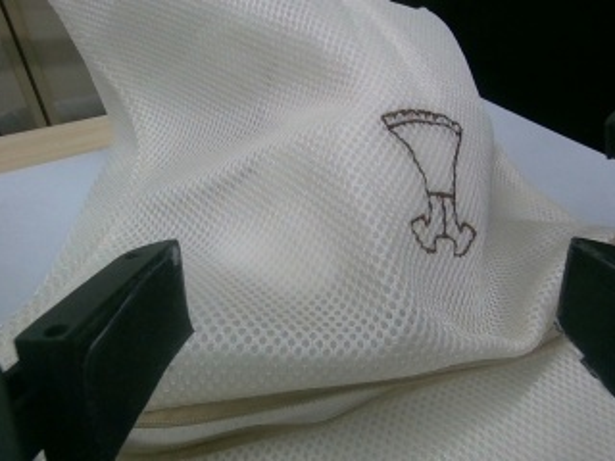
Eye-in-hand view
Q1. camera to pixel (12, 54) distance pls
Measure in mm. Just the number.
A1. 1178

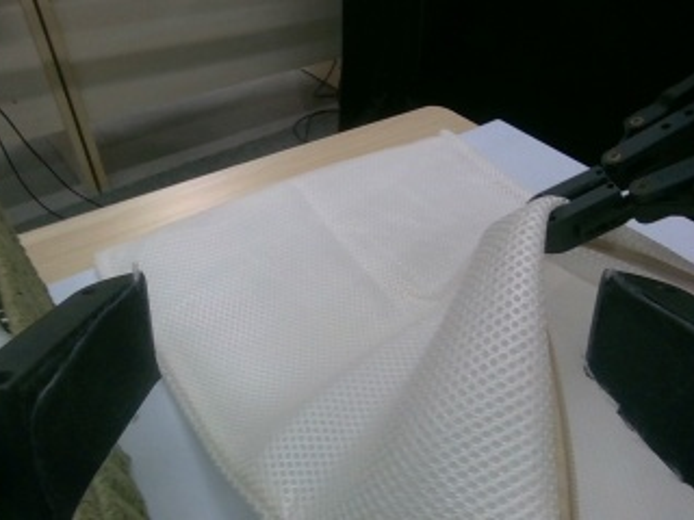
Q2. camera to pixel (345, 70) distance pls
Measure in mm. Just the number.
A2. 1420

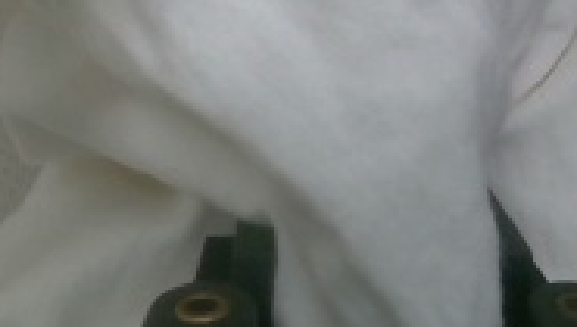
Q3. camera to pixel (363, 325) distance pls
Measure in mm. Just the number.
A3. 77

